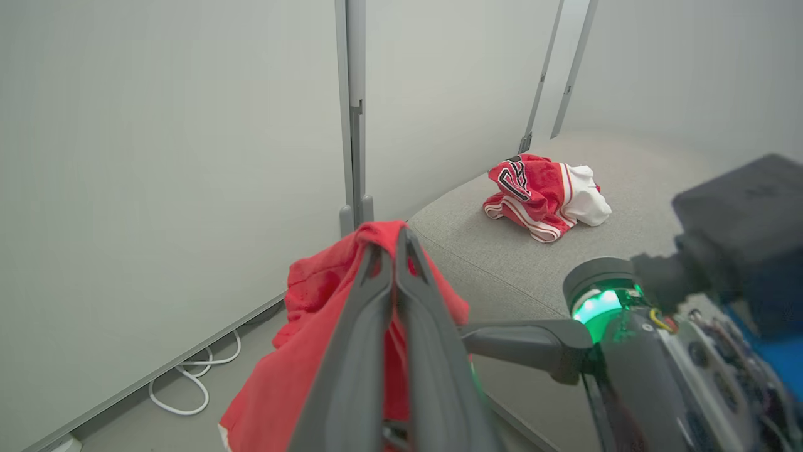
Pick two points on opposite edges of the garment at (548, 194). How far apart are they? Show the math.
Actual size: about 13.1 cm
Opposite edges: (539, 241), (556, 162)
Size in pixels = sqrt((556 - 539)^2 + (241 - 162)^2) = 81 px
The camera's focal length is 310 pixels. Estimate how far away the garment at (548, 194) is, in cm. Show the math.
Distance from the camera = focal length * actual size / size in pixels = 310 * 13.1 / 81 = 50.1 cm
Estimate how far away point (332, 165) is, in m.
0.730
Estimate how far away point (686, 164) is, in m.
0.849
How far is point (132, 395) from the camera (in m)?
0.606
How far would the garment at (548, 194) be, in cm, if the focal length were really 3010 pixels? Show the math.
Distance from the camera = focal length * actual size / size in pixels = 3010 * 13.1 / 81 = 486.8 cm
